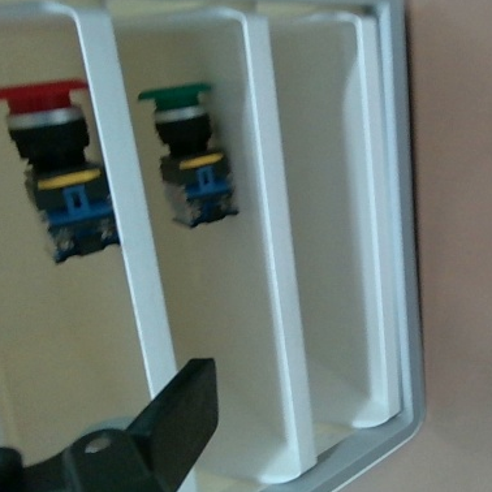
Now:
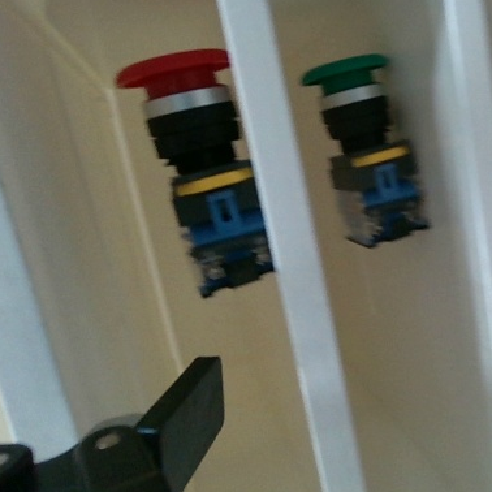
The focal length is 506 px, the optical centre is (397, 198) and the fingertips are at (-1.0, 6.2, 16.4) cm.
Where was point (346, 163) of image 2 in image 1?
[174, 164]
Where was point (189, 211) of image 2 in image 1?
[47, 199]
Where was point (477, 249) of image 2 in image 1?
[266, 232]
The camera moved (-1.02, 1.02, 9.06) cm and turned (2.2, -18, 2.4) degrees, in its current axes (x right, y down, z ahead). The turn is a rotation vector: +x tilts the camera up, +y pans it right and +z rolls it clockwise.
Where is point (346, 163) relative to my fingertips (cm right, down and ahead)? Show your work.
In image 1: (174, 164)
Lens distortion: small
Without the rotation = (174, 164) rotated by (-2.2, 18, -2.4) degrees = (345, 191)
Disparity in y = 191 - 163 = 28 px
Pixels from centre = 191 - 198 = -7 px
Depth = (focal length * move down - pixels from centre * move ahead) / disparity = (506 * 1.02 - (-7) * 9.06) / 28 = (516.12 - (-63.42)) / 28 = 579.54 / 28 = 20.7 cm
Right of the camera = (x - centre x) * depth / focal length = (346 - 397) * 20.7 / 506 = -2.1 cm
Down from the camera = (y - centre y) * depth / focal length = (163 - 198) * 20.7 / 506 = -1.4 cm
From the fingertips = (right, down, depth) - fingertips = (-2.1, -1.4, 20.7) - (-1.0, 6.2, 16.4) = (-1.1, -7.6, 4.3) cm
Between the fingers? no
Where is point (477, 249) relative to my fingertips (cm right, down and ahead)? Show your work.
In image 1: (266, 232)
Lens distortion: small
Without the rotation = (266, 232) rotated by (-2.2, 18, -2.4) degrees = (430, 252)
Disparity in x = 430 - 477 = -47 px
Pixels from centre = 430 - 397 = 33 px
Depth = (focal length * move right - pixels from centre * move ahead) / disparity = (506 * (-1.02) - 33 * 9.06) / (-47) = (-516.12 - 298.98) / (-47) = -815.1 / (-47) = 17.3 cm
Right of the camera = (x - centre x) * depth / focal length = (477 - 397) * 17.3 / 506 = 2.7 cm
Down from the camera = (y - centre y) * depth / focal length = (249 - 198) * 17.3 / 506 = 1.7 cm
From the fingertips = (right, down, depth) - fingertips = (2.7, 1.7, 17.3) - (-1.0, 6.2, 16.4) = (3.7, -4.5, 0.9) cm
Between the fingers? no
